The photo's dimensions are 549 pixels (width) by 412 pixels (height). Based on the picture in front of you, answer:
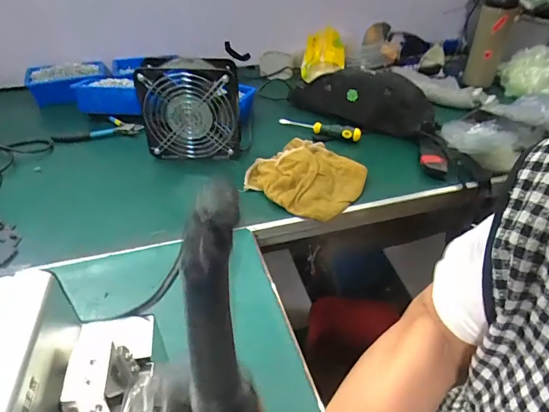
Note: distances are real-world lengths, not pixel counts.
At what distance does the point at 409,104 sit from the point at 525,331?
23.12 inches

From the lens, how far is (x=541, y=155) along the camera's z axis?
0.25 m

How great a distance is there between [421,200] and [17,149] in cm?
68.7

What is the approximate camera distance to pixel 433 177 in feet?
2.07

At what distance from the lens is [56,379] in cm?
28.6

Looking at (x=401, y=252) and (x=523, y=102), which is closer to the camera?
(x=523, y=102)

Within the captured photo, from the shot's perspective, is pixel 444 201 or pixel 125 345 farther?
pixel 444 201

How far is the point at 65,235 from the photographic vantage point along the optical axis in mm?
702

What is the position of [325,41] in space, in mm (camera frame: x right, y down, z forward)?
(121, -385, 949)

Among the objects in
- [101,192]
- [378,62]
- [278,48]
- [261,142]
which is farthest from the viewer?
[278,48]

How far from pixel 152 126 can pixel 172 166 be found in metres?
0.07

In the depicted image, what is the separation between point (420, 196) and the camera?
23.77 inches

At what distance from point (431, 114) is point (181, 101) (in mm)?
469

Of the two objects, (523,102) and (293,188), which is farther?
(523,102)

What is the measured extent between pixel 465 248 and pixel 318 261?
3.401 ft

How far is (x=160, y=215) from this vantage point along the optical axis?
70.0cm

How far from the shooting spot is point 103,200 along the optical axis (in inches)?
27.19

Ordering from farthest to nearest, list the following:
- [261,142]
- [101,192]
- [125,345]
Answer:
[261,142] → [101,192] → [125,345]

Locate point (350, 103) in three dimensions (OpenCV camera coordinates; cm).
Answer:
(14.8, -19.9, 77.9)

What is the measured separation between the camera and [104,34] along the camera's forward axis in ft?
5.57

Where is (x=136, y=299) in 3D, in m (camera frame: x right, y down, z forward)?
(-0.155, 0.106, 0.453)

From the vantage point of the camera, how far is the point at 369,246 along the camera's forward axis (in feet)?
4.41

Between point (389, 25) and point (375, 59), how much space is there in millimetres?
128
